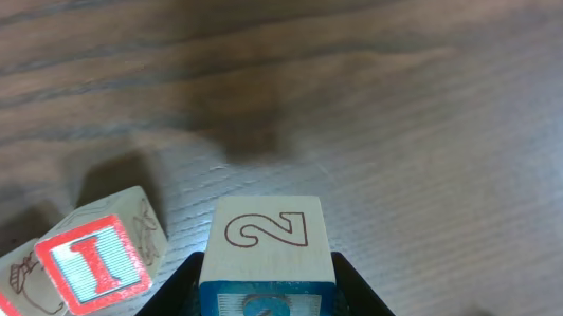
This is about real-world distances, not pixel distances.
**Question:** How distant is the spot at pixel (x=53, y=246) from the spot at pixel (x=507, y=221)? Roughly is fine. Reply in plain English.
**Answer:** From the spot at pixel (x=507, y=221) to the spot at pixel (x=53, y=246) it is 0.19 metres.

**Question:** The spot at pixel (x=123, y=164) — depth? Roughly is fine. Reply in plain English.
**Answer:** The z-distance from the camera to the spot at pixel (x=123, y=164) is 0.13 metres.

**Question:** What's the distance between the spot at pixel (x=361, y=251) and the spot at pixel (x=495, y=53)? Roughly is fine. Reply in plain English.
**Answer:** distance from the spot at pixel (x=361, y=251) to the spot at pixel (x=495, y=53) is roughly 0.10 metres

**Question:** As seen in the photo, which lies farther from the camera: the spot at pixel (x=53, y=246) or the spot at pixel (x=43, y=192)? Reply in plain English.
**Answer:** Of the spot at pixel (x=53, y=246) and the spot at pixel (x=43, y=192), the camera is farther from the spot at pixel (x=43, y=192).

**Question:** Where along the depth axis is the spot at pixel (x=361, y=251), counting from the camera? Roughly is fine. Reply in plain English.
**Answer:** From the lens, the spot at pixel (x=361, y=251) is about 0.16 metres away.

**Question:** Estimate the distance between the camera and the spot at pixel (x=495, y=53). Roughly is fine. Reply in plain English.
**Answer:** From the viewpoint of this photo, the spot at pixel (x=495, y=53) is 0.14 metres away.

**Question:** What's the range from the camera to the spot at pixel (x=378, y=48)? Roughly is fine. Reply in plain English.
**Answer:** The camera depth at the spot at pixel (x=378, y=48) is 0.14 metres.

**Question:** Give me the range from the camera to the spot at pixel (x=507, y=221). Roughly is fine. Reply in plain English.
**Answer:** The camera's distance to the spot at pixel (x=507, y=221) comes out to 0.16 metres.

